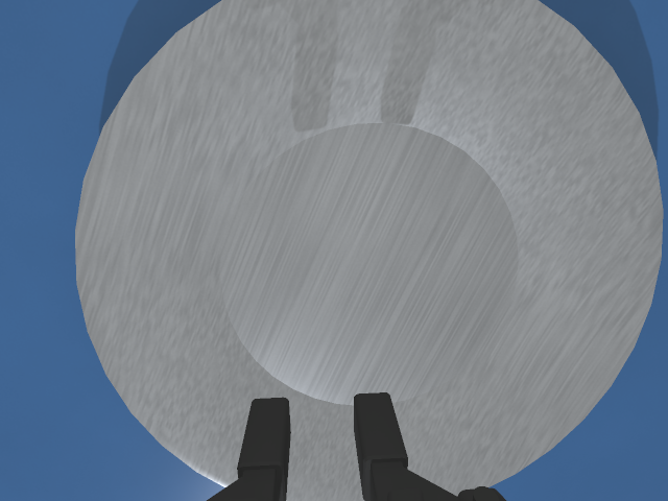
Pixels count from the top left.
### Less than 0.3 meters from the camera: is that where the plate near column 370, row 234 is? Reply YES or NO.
YES

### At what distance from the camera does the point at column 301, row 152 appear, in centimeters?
Approximately 13.5 centimeters.

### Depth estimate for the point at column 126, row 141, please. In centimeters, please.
11.8 centimeters or so.

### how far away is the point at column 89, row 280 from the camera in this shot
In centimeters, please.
That's 12.8 centimeters.

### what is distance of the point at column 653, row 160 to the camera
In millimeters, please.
Maybe 126 millimeters.

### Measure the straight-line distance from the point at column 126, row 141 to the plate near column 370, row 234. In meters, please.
Straight line: 0.085 meters.

